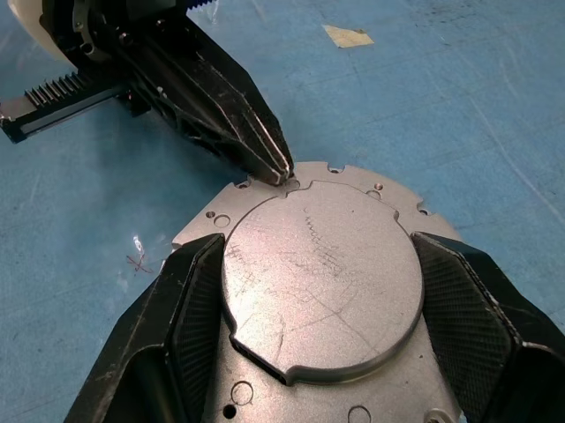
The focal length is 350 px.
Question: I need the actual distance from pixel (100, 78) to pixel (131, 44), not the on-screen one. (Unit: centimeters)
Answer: Roughly 1.8 centimetres.

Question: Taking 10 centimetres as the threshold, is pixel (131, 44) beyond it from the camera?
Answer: Yep.

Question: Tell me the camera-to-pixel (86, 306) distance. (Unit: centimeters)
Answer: Roughly 13.1 centimetres.

